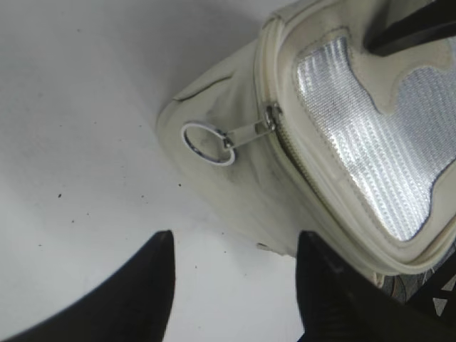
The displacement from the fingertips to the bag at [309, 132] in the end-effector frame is 3.2 cm to the right, 3.0 cm up and 4.1 cm forward.
